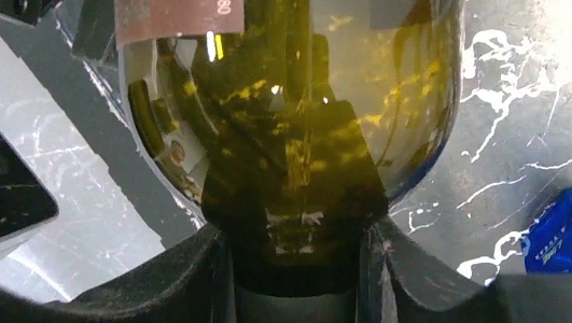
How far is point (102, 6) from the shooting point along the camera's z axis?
144 millimetres

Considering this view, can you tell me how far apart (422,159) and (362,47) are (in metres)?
0.03

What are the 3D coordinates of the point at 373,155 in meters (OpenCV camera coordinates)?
(0.018, -0.001, 0.096)

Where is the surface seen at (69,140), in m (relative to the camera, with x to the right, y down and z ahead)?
(-0.198, -0.020, 0.447)

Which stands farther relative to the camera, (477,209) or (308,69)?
(477,209)

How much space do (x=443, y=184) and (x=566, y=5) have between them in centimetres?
14.2

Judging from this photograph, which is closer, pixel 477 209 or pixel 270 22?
pixel 270 22

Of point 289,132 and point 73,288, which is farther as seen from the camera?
point 73,288

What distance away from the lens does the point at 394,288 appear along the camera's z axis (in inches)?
2.93

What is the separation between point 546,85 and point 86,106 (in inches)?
14.51

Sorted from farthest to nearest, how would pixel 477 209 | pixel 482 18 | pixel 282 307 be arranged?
pixel 477 209
pixel 482 18
pixel 282 307

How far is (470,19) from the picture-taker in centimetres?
28.8

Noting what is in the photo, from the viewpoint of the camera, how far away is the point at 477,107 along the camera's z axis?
30.7 centimetres

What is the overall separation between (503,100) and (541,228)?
94mm

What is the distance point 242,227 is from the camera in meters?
0.10

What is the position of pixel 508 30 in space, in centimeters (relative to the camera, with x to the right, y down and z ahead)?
(14.1, -8.3, 28.2)

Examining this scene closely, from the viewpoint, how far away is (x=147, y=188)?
0.44 m

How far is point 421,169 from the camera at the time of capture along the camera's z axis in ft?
0.35

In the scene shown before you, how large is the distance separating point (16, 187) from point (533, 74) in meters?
0.29

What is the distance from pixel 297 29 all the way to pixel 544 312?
6.7cm

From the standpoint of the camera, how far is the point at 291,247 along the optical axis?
0.10 m

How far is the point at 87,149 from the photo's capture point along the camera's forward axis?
0.44 m

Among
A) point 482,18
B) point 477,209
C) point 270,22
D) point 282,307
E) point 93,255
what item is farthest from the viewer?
point 93,255
